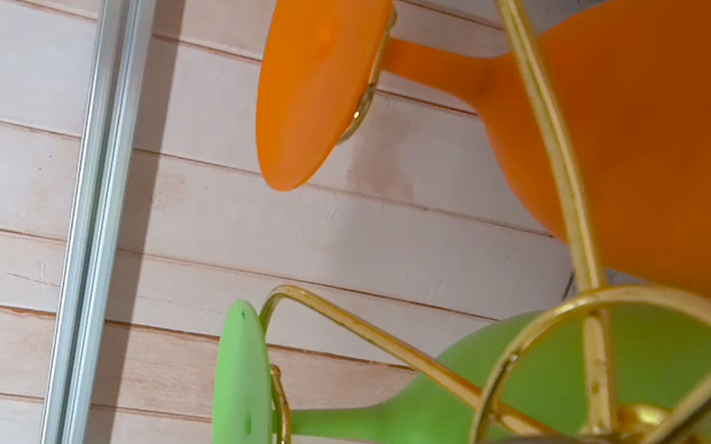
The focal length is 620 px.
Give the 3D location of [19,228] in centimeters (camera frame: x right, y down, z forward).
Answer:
(-22.5, 0.1, 37.6)

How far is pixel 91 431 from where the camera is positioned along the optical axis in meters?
0.42

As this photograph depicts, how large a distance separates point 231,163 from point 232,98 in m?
0.04

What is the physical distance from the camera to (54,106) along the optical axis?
371mm

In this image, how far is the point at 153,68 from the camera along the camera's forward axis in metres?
0.40

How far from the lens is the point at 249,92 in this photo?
16.86 inches

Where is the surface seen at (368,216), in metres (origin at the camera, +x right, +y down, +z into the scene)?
(0.004, -0.002, 0.485)

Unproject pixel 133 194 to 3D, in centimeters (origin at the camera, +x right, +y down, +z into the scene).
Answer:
(-15.2, -2.0, 40.6)

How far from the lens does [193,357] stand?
0.45 meters

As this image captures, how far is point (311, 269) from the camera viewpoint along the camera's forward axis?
47.5 cm

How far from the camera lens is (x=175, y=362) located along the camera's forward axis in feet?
1.46

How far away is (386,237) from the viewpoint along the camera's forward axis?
494 millimetres

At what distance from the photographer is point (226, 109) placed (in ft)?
1.39
